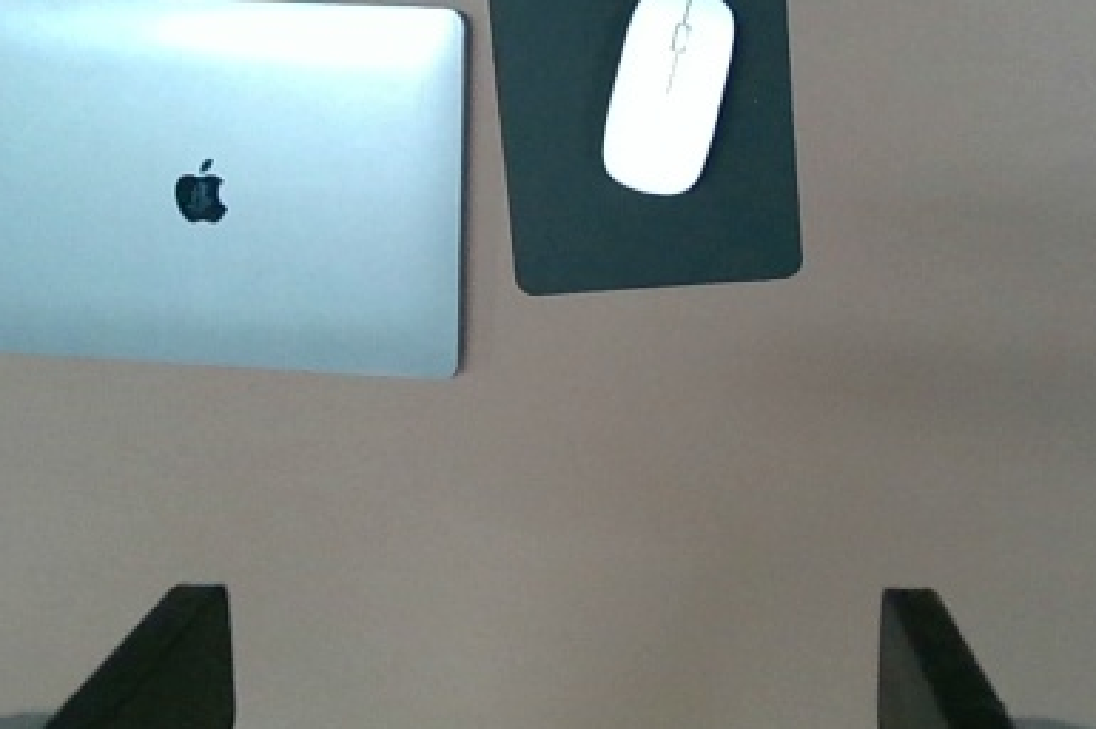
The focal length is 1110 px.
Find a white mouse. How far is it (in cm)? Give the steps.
Position in the image: (670, 86)
Endpoints: (615, 76), (722, 103)
Size in the image = sqrt((722 - 615)^2 + (103 - 76)^2) = 110 px
True size ≈ 6.0 cm
Distance from the camera = focal length * true size / size in the image = 1110 * 6.0 / 110 = 60.5 cm
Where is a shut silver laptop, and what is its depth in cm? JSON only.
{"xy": [203, 180], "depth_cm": 63.0}
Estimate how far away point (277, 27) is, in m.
0.614
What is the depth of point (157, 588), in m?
0.683
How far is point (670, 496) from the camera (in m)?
0.657
